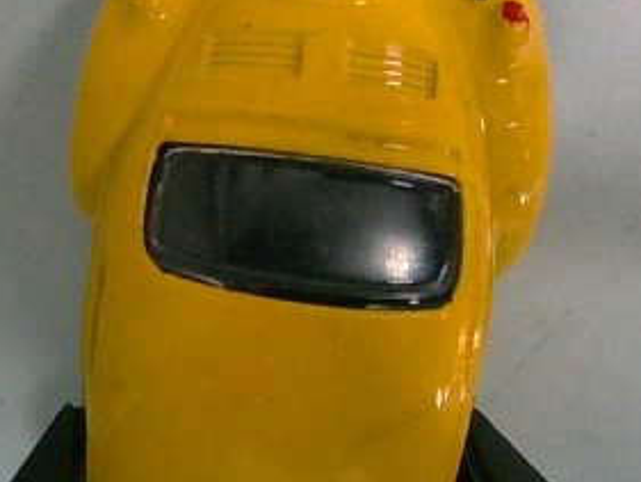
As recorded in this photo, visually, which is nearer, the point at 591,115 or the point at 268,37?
the point at 268,37

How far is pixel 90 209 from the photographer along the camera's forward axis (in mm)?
87

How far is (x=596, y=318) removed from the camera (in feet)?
0.392

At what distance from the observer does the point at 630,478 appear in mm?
132

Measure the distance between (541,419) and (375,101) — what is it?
65mm

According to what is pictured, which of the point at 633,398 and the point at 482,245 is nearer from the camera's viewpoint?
the point at 482,245

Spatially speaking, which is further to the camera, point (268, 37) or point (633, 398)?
point (633, 398)

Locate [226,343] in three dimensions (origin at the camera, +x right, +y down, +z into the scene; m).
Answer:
(-0.008, 0.009, 0.077)

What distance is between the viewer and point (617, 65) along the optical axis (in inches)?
4.09

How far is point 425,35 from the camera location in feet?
0.266

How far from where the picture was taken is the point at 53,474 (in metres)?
0.076

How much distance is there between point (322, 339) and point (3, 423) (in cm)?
8.5

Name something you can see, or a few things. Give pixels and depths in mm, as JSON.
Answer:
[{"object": "toy", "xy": [290, 325], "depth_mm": 77}]

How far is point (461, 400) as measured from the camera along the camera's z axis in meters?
0.082

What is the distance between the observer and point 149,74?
0.082 metres

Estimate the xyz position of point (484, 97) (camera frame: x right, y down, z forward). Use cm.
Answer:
(1.5, -1.3, 8.6)

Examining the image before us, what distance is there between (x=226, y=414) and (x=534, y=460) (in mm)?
66
